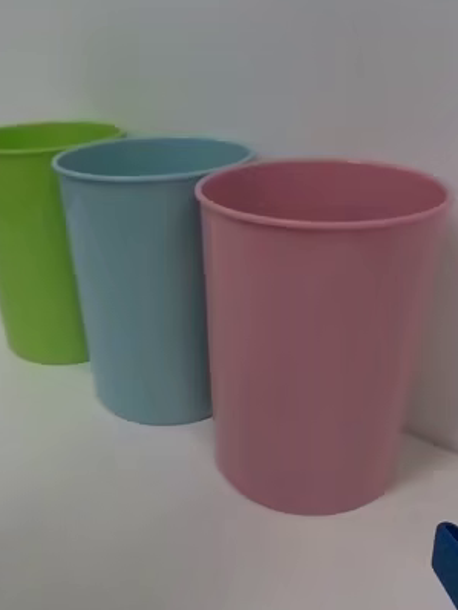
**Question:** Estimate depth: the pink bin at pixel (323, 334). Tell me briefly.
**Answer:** Estimated at 370 millimetres.

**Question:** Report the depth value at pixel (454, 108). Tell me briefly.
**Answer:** Maybe 423 millimetres.

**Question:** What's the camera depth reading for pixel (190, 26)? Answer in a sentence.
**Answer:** It's about 544 millimetres away.

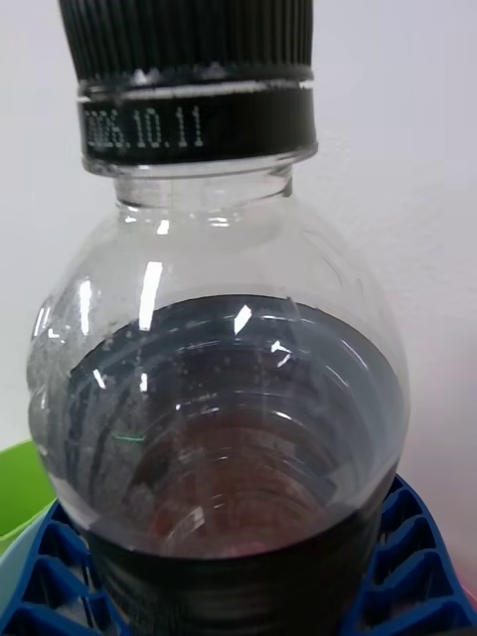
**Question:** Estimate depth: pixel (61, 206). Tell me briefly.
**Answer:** Estimated at 330 millimetres.

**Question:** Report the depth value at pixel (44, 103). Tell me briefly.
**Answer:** Maybe 301 millimetres.

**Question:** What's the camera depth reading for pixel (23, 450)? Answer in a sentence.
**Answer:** It's about 425 millimetres away.

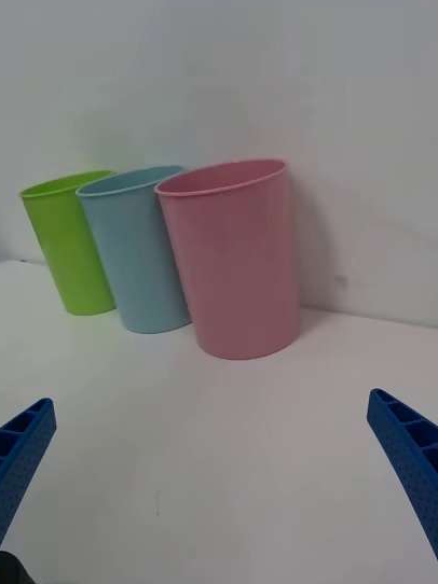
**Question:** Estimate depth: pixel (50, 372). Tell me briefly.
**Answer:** Estimated at 596 millimetres.

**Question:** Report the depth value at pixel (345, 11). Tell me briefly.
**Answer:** Maybe 437 millimetres.

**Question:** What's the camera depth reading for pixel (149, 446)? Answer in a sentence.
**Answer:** It's about 436 millimetres away.

